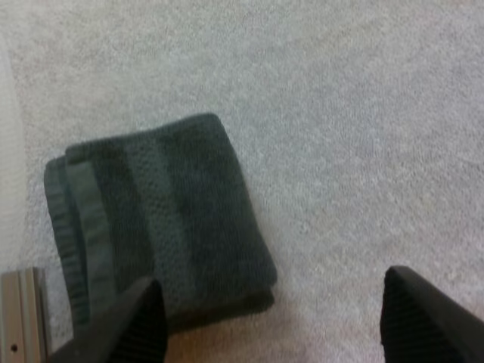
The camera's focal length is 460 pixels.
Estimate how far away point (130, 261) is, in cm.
32.0
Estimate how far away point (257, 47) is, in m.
0.399
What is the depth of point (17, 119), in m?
0.404
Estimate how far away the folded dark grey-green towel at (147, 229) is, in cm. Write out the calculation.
Real span ≈ 14.6 cm
Edges: (57, 249), (252, 207)
Span in the image = sqrt((252 - 57)^2 + (249 - 207)^2) = 199 px
Distance = focal length * real span / span in the image = 460 * 14.6 / 199 = 33.7 cm
